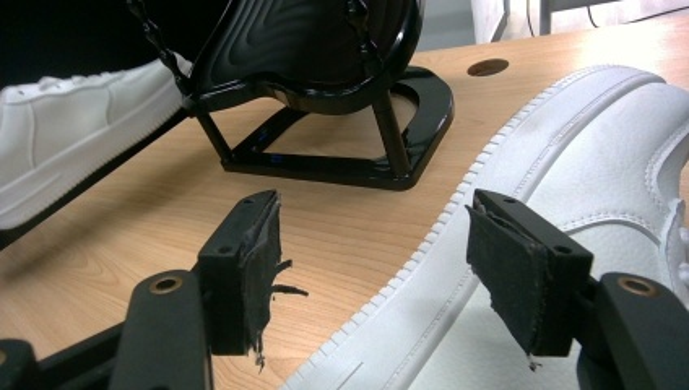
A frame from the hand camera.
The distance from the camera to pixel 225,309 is 7.3 cm.
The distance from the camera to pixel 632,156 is 13.1 cm.
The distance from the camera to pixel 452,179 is 30.5 cm.
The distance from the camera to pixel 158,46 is 36.5 cm.
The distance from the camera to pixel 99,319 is 31.3 cm.
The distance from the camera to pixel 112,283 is 34.9 cm.
